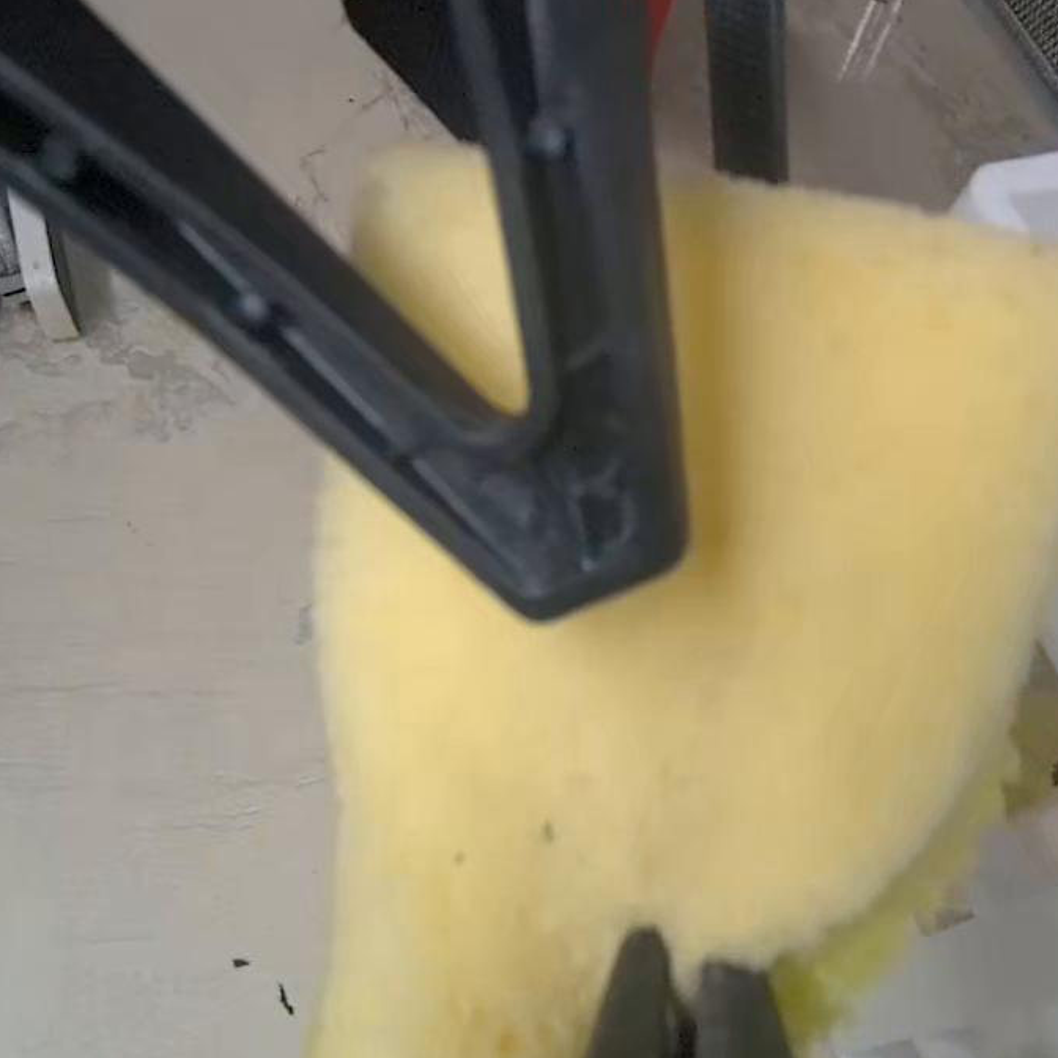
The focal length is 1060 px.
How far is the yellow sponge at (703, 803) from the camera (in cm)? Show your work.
Physical size: about 6.4 cm
Edges: (327, 736), (967, 851)
Apparent size = sqrt((967 - 327)^2 + (851 - 736)^2) = 650 px
Distance = focal length * physical size / apparent size = 1060 * 6.4 / 650 = 10.4 cm
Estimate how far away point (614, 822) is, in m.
0.10
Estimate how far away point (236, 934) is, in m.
0.36
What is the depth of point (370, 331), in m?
0.09
